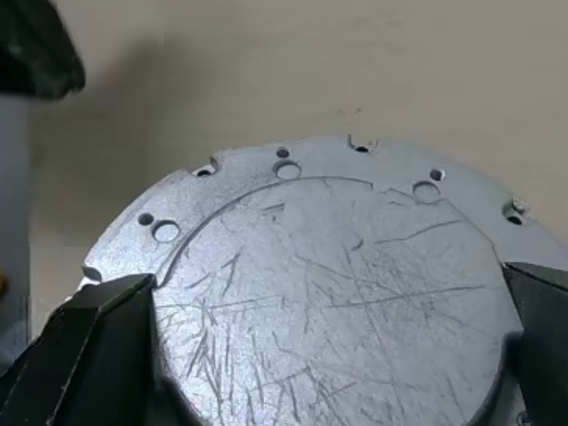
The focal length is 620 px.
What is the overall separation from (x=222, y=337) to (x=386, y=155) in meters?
0.047

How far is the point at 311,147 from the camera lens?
0.119 metres

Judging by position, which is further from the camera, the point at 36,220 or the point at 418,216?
the point at 36,220

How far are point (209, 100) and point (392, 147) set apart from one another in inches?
3.43

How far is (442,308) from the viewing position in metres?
0.095

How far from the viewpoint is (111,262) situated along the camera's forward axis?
10.4cm

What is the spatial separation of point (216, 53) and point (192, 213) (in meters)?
0.108

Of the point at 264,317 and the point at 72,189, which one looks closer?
the point at 264,317

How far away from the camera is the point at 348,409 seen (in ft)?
0.279

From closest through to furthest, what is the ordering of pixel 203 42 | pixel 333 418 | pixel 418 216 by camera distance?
pixel 333 418 < pixel 418 216 < pixel 203 42

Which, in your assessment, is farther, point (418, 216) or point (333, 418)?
point (418, 216)

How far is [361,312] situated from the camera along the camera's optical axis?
95 mm

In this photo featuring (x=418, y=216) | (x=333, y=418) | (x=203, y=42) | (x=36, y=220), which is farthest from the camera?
(x=203, y=42)

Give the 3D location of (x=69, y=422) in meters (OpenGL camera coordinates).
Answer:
(-0.023, -0.022, -0.063)

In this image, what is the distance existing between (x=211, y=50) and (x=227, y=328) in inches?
5.22

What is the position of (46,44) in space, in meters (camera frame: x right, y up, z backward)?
(-0.051, 0.036, -0.130)

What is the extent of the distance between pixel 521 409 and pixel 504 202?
3.7 cm

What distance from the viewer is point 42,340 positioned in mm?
74

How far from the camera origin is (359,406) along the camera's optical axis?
0.280ft

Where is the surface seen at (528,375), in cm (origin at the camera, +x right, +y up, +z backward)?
(3.6, -2.4, -9.2)

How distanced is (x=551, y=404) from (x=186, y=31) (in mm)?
169

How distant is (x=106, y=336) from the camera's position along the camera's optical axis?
0.078 metres

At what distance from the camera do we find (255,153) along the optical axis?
118 mm
